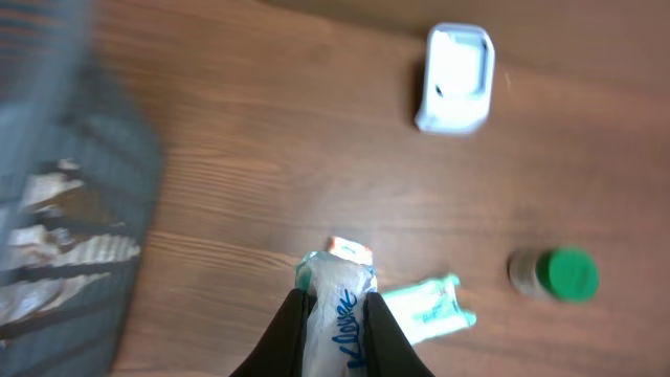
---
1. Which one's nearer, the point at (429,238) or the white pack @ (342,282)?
white pack @ (342,282)
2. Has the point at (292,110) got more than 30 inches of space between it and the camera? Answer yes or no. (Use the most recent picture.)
No.
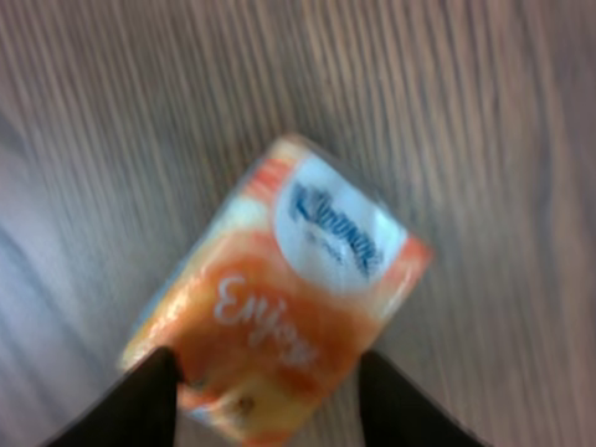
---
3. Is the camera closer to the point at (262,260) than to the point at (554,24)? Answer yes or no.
Yes.
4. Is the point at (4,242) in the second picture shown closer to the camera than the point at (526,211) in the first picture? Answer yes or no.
Yes.
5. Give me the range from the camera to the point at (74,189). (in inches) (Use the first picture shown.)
15.0
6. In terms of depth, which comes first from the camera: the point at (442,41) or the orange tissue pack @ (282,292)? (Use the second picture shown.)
orange tissue pack @ (282,292)
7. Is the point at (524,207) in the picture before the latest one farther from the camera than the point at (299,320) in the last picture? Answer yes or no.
Yes.
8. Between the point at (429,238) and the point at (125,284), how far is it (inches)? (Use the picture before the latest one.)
15.7
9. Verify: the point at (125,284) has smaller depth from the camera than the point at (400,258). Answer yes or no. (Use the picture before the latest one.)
Yes.
